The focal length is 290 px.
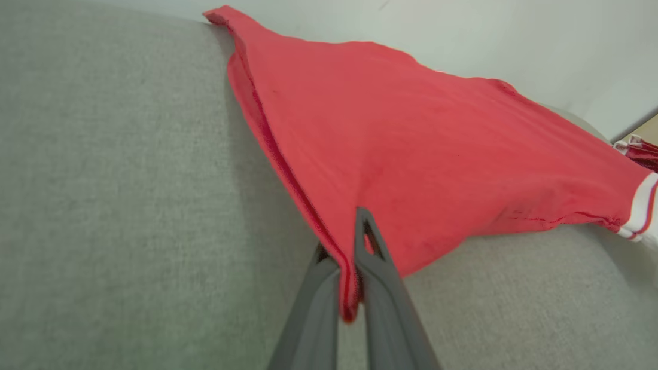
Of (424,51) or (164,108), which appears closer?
(164,108)

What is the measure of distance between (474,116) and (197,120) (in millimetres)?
231

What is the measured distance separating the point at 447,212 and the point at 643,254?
20.1 centimetres

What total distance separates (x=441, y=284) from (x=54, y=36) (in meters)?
0.268

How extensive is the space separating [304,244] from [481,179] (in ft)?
0.438

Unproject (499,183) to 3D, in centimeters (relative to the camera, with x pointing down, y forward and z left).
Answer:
(-0.1, 19.8, -11.8)

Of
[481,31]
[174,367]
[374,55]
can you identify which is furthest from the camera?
[481,31]

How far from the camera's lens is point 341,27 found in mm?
427

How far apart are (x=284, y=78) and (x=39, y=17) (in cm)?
16.2

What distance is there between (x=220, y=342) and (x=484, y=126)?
0.254m

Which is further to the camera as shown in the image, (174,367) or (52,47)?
(52,47)

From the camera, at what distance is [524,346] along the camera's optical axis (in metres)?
0.143

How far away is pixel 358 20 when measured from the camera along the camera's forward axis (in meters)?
0.425

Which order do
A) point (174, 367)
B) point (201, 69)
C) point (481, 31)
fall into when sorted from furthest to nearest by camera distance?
point (481, 31) → point (201, 69) → point (174, 367)

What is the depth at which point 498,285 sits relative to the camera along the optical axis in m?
0.162

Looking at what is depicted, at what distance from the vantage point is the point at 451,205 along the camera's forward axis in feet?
0.569

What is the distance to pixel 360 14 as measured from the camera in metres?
0.418

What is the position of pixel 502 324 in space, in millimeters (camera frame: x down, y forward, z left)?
(71, 147, -88)

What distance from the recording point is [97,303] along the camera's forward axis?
0.327ft

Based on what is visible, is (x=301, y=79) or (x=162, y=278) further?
(x=301, y=79)

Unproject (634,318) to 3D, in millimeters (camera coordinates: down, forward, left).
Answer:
(90, 181, -203)

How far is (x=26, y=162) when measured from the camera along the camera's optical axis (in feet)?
0.394

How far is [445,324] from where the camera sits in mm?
137
